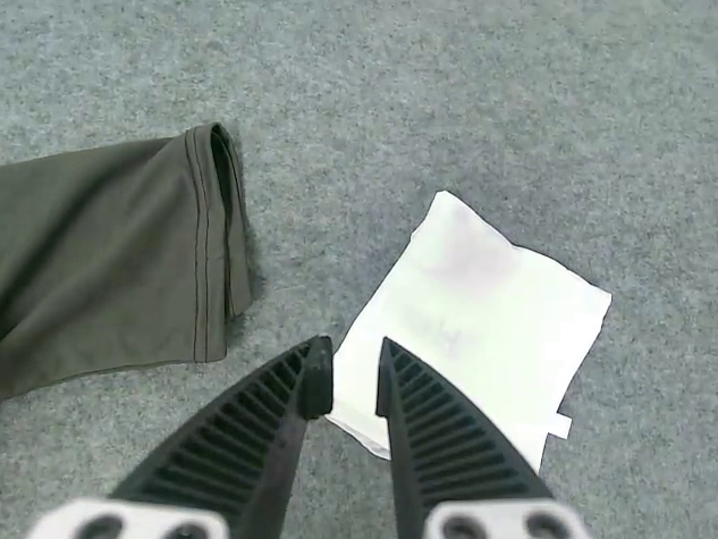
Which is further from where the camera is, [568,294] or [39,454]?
[568,294]

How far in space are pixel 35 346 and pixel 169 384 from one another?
7.7cm

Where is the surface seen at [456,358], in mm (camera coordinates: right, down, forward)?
(65, 59, 337)

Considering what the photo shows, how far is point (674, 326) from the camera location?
1.251ft

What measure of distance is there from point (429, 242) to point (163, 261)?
0.565 ft

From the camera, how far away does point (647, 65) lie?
434 millimetres

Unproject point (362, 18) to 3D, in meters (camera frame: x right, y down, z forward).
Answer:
(0.003, -0.196, 0.402)

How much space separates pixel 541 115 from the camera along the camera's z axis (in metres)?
0.41

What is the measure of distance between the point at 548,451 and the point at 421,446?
0.29 m

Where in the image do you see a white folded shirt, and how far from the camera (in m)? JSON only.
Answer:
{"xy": [481, 302], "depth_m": 0.349}

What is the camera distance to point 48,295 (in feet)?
1.01

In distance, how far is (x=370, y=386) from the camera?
323 millimetres

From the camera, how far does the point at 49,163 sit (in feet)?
1.08

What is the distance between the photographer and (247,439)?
9.6 centimetres

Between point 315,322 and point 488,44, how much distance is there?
0.27 meters

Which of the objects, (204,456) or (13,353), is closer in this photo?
(204,456)

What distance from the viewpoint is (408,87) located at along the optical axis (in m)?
0.39
